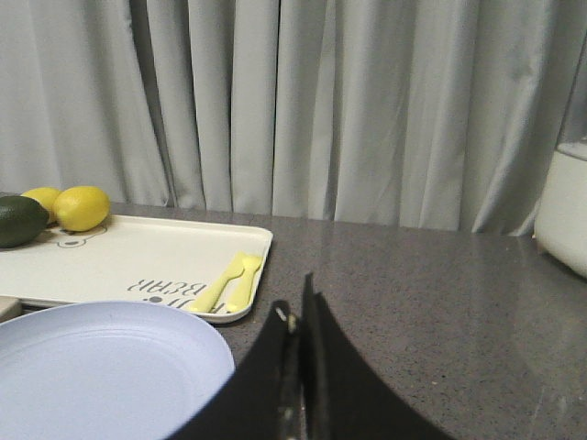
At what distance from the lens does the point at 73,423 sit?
32.4 centimetres

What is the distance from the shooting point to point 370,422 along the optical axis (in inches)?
2.54

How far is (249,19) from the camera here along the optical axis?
710mm

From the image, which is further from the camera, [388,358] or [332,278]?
[332,278]

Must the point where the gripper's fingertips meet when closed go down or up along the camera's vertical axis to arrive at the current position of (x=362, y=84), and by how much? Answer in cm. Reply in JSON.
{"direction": "up", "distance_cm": 22.8}

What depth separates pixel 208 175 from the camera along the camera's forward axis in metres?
0.803

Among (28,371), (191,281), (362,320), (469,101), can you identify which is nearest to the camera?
(28,371)

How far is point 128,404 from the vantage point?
34.5cm

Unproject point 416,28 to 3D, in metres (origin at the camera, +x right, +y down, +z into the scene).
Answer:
(0.197, -0.282, 0.709)

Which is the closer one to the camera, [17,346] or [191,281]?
[17,346]

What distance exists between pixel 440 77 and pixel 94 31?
0.558 metres

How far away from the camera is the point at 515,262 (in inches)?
26.39

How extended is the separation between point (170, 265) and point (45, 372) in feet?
0.728

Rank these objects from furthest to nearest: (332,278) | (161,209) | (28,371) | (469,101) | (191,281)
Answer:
(161,209) → (469,101) → (332,278) → (191,281) → (28,371)

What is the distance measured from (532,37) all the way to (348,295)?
486 millimetres

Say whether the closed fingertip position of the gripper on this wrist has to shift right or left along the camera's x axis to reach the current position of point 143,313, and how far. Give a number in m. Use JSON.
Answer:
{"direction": "left", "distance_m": 0.141}

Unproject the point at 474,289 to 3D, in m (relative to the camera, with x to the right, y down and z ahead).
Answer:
(0.234, 0.101, 0.577)

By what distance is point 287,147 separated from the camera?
0.768 m

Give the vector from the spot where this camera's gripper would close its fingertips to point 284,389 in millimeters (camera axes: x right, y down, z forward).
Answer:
(-4, -2, -40)

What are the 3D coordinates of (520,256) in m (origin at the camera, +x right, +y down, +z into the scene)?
(0.351, 0.072, 0.696)

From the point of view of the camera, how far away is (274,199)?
807 mm

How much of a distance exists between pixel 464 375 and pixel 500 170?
0.445m

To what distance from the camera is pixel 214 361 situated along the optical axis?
370 millimetres

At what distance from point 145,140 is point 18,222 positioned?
10.12 inches

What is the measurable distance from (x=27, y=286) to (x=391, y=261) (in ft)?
1.501

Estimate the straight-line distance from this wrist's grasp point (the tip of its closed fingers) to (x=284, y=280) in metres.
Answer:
0.452

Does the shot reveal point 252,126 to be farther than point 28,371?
Yes
